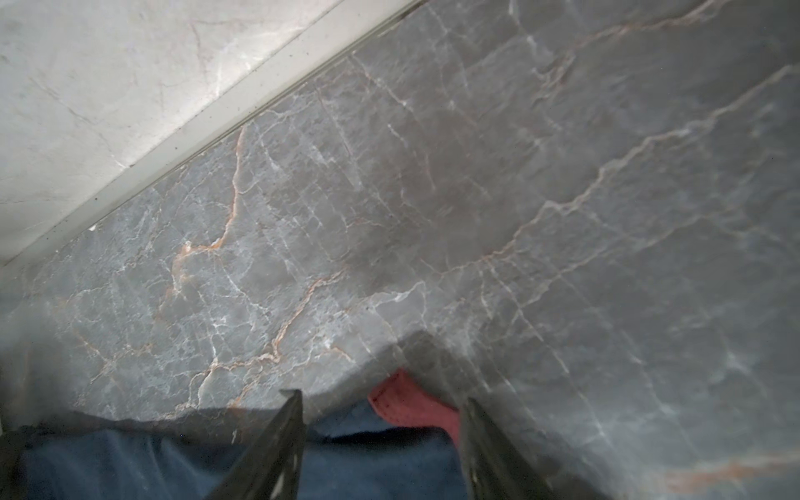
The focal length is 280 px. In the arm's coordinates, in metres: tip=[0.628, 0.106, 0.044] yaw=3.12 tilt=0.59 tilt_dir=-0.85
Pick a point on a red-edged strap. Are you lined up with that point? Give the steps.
Red-edged strap: pixel (404, 405)
Where the gripper would land: (403, 376)
Offset right in the picture: about 0.001 m
Offset up in the picture: about -0.010 m
Picture right, in the arm's axes = (cos(yaw), sin(yaw)) = (cos(3.12), sin(3.12)) = (-1.000, 0.022)
Picture up, in the arm's axes = (-sin(yaw), cos(yaw)) = (-0.022, -1.000)
Move = offset right * picture right + offset up * picture up = 0.001 * (-1.000, 0.022) + (-0.010) * (-0.022, -1.000) = (-0.001, 0.010) m
Target = tip + move = (0.628, 0.106) + (-0.001, 0.010) = (0.627, 0.116) m
Distance to move = sqrt((-0.001)^2 + 0.010^2) = 0.010 m
Lined up (within 0.02 m)? 0.010 < 0.02, so yes
